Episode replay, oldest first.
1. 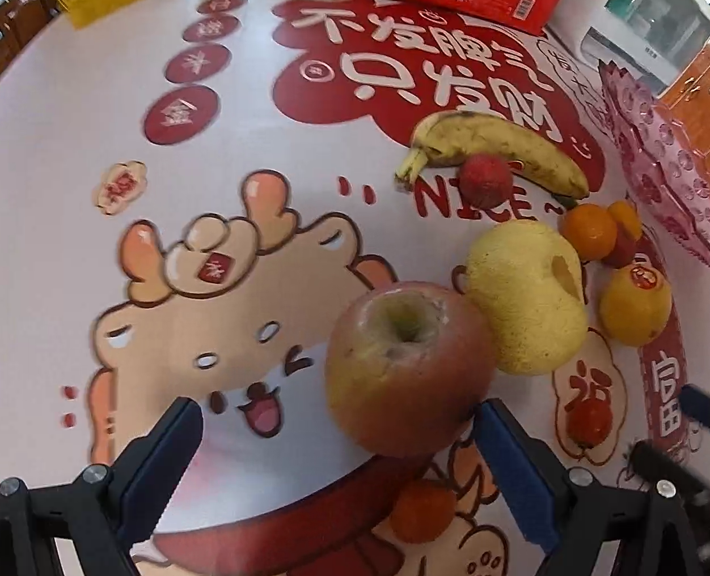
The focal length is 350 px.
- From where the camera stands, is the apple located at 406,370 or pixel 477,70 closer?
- The apple located at 406,370
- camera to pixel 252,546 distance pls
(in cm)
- Roughly 12.0 cm
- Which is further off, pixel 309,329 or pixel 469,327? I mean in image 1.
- Pixel 309,329
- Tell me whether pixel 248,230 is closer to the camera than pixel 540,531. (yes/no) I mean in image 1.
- No
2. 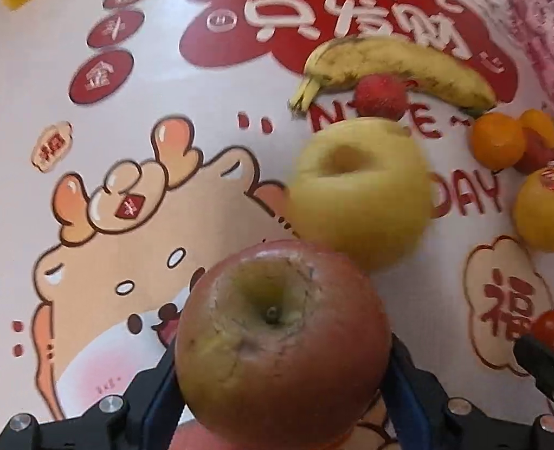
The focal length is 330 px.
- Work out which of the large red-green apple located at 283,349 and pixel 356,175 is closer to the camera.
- The large red-green apple located at 283,349
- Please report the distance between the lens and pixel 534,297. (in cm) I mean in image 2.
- Roughly 16.7 cm
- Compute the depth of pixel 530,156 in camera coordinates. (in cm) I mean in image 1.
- Roughly 20.0 cm
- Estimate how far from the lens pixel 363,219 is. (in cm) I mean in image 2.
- Roughly 12.4 cm
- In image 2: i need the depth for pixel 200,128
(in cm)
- Roughly 19.6 cm
